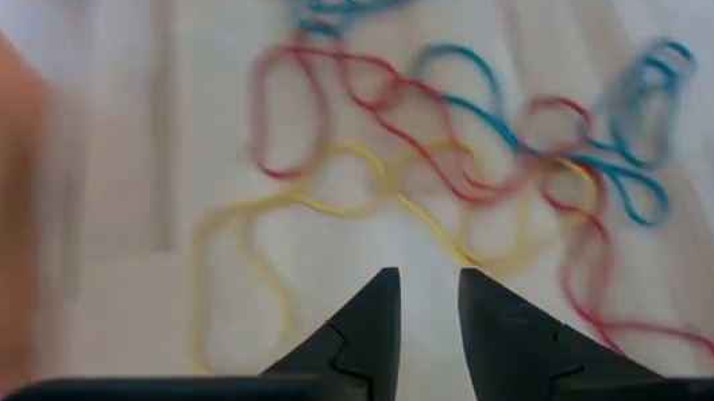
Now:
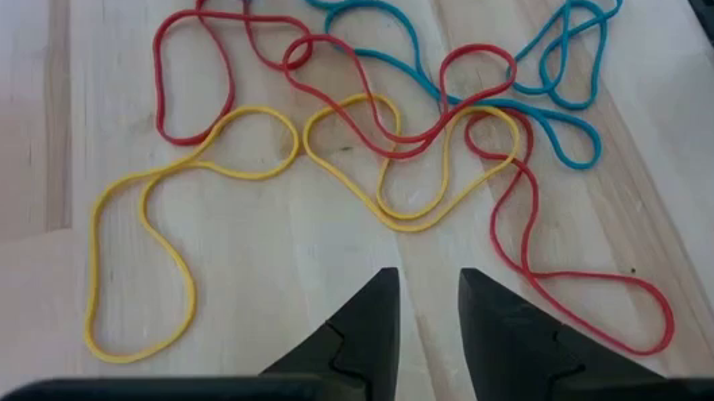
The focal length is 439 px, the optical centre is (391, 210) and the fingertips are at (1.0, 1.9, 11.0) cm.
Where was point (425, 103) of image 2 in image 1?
[504, 151]
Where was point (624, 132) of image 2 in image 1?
[690, 192]
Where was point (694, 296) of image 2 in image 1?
out of view
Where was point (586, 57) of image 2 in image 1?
[658, 116]
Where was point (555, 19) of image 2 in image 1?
[628, 77]
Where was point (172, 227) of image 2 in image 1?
[270, 256]
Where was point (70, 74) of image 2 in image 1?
[175, 101]
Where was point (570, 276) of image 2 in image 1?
[637, 328]
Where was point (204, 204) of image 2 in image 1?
[300, 236]
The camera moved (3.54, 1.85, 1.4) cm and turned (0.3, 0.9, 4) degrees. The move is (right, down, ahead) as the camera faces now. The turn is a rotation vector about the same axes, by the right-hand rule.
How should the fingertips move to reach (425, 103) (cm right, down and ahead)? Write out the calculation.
Same point in image 1: (504, 151)
Lens distortion: small
Corrected for the turn = (504, 151) rotated by (-0.3, -0.9, -4) degrees = (492, 146)
Disparity in x = 492 - 425 = 67 px
Pixels from centre = 492 - 391 = 101 px
Depth = (focal length * move right - pixels from centre * move ahead) / disparity = (439 * 3.54 - 101 * 1.4) / 67 = (1554.06 - 141.4) / 67 = 1412.66 / 67 = 21.1 cm
Right of the camera = (x - centre x) * depth / focal length = (425 - 391) * 21.1 / 439 = 1.6 cm
Down from the camera = (y - centre y) * depth / focal length = (103 - 210) * 21.1 / 439 = -5.1 cm
From the fingertips = (right, down, depth) - fingertips = (1.6, -5.1, 21.1) - (1.0, 1.9, 11.0) = (0.6, -7.0, 10.1) cm
Would the fingertips close on that exact spot? no
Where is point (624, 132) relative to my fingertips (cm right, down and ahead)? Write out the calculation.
Same point in image 1: (690, 192)
Lens distortion: small
Corrected for the turn = (690, 192) rotated by (-0.3, -0.9, -4) degrees = (678, 174)
Disparity in x = 678 - 624 = 54 px
Pixels from centre = 678 - 391 = 287 px
Depth = (focal length * move right - pixels from centre * move ahead) / disparity = (439 * 3.54 - 287 * 1.4) / 54 = (1554.06 - 401.8) / 54 = 1152.26 / 54 = 21.3 cm
Right of the camera = (x - centre x) * depth / focal length = (624 - 391) * 21.3 / 439 = 11.3 cm
Down from the camera = (y - centre y) * depth / focal length = (132 - 210) * 21.3 / 439 = -3.8 cm
From the fingertips = (right, down, depth) - fingertips = (11.3, -3.8, 21.3) - (1.0, 1.9, 11.0) = (10.3, -5.7, 10.3) cm
Would the fingertips close on that exact spot? no
